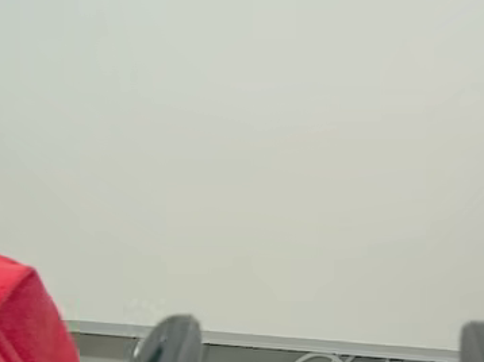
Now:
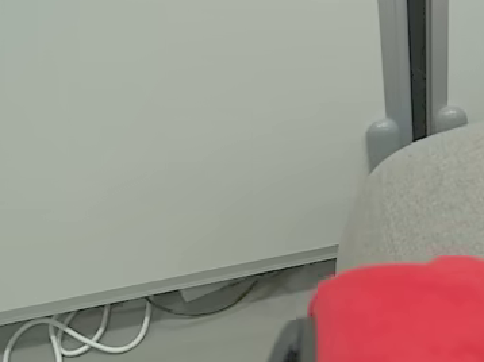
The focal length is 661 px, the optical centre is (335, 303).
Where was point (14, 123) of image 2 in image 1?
[378, 169]
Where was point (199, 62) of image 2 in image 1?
out of view
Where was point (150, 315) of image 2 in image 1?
out of view
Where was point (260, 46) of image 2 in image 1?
out of view
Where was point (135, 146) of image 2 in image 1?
out of view
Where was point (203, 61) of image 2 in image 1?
out of view
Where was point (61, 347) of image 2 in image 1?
out of view
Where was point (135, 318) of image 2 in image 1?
out of view
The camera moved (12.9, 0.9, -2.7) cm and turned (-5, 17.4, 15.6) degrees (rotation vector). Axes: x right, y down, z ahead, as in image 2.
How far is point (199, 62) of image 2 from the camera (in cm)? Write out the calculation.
In image 1: out of view, so can't triangulate
Depth by eye ≈ 68.2 cm
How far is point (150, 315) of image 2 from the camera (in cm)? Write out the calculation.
In image 1: out of view, so can't triangulate
Depth by eye ≈ 91.2 cm
